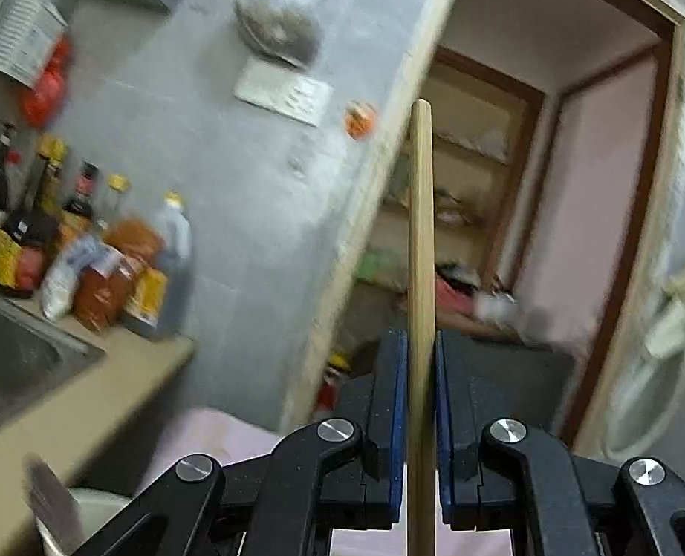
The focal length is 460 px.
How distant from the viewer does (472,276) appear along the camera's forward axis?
7.019ft

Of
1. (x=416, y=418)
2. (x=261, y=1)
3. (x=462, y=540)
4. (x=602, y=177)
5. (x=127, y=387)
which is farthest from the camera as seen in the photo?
(x=602, y=177)

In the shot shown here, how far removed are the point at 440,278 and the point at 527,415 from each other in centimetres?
86.0

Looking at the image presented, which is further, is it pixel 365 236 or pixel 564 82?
pixel 564 82

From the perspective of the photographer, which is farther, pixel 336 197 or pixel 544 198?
pixel 544 198

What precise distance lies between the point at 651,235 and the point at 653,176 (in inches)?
6.75

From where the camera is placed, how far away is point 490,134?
2.180 m

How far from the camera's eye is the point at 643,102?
1283mm

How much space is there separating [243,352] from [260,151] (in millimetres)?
384

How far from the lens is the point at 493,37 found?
202.9 centimetres

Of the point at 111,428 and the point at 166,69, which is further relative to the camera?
the point at 166,69

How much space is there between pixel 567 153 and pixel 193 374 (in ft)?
5.839

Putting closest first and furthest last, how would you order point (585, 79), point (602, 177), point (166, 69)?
point (166, 69)
point (602, 177)
point (585, 79)

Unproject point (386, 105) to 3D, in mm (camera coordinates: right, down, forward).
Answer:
(81, -336, 843)

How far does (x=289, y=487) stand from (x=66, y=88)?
3.332 ft

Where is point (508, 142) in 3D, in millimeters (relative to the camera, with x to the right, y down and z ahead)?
(855, -702, 2182)

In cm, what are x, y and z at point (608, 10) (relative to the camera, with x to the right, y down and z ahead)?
(111.6, -114.3, 146.0)

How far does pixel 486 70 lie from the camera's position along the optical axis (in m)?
2.067

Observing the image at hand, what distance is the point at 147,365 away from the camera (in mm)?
649

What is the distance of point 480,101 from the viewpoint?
7.214 feet

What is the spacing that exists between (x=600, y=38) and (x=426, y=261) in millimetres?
2193

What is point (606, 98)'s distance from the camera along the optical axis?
1559 millimetres

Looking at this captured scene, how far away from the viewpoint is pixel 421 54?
0.842 m
